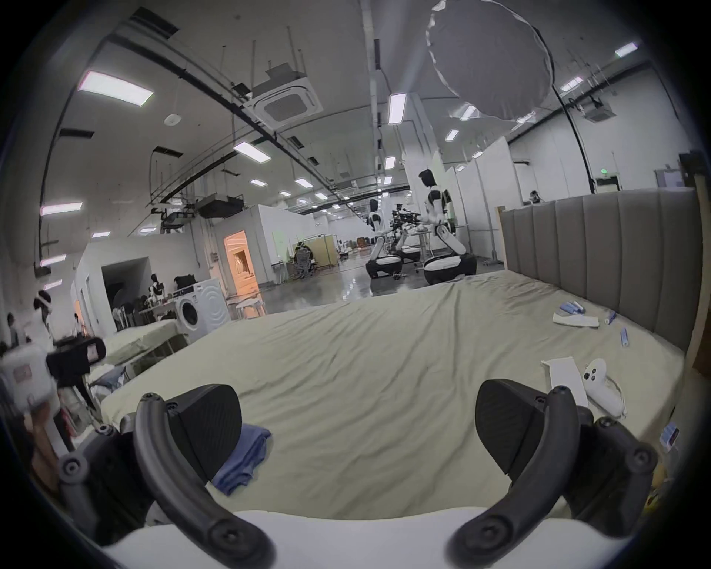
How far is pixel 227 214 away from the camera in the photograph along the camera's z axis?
6.83m

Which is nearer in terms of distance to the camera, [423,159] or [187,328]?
[187,328]

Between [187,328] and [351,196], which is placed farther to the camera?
[351,196]

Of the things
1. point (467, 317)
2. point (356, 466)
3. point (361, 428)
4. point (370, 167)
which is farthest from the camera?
point (370, 167)

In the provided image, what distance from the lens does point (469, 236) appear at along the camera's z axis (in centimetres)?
399.5

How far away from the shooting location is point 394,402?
379 mm

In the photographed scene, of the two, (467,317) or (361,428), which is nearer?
(361,428)

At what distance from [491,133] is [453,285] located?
31.660 ft

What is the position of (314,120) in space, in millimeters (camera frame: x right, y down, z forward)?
(-1377, -5511, 5582)

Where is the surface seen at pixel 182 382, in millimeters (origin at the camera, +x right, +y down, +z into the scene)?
(-663, 376, 572)

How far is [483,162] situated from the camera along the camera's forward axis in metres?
2.52

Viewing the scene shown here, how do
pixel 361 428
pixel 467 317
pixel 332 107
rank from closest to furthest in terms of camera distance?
1. pixel 361 428
2. pixel 467 317
3. pixel 332 107

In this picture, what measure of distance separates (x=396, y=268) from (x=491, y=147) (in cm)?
278.3

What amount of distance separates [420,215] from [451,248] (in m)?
0.63

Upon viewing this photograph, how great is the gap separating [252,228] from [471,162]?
7.34m

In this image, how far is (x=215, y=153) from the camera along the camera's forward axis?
5.05m

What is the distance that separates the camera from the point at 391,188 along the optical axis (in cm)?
781.4

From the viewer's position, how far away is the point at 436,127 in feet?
20.06

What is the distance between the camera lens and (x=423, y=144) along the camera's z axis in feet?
17.57

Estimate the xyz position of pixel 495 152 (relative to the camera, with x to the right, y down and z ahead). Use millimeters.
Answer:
(1915, -1809, 2089)

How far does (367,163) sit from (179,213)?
760.0cm

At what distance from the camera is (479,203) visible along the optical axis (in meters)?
3.15

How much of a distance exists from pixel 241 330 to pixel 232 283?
7.75 m
